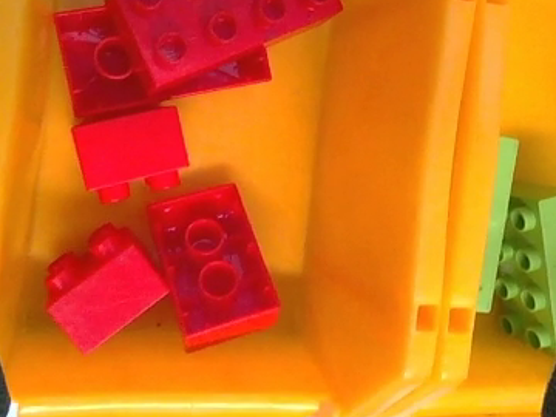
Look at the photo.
Q1. Depth to pixel column 48, row 411, please.
A1. approx. 6.7 in

Q2. Checking: how far is pixel column 366, row 192 from my camera right now?
A2. approx. 7.4 in

Q3. Give the depth of pixel column 539, row 277 relative to the camera.
A3. approx. 9.3 in

Q4. Could you estimate how far pixel column 207, row 363 is from the camera?
A4. approx. 7.9 in

Q5. distance from camera to pixel column 362, row 162?
A5. approx. 7.6 in

Q6. How far is it from pixel column 393, row 212 over to pixel column 207, row 363?
A6. approx. 3.1 in

